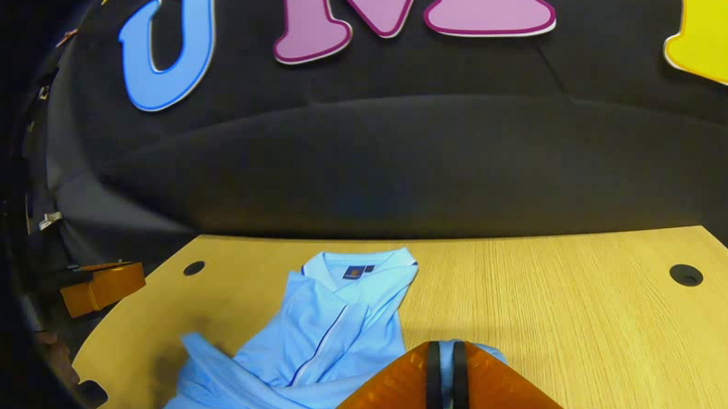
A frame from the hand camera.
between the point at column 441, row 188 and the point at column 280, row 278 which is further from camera The point at column 280, row 278
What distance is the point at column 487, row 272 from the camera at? Approximately 362 mm
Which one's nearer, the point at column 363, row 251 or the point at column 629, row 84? The point at column 629, row 84
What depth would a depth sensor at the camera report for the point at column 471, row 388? Approximately 85 mm
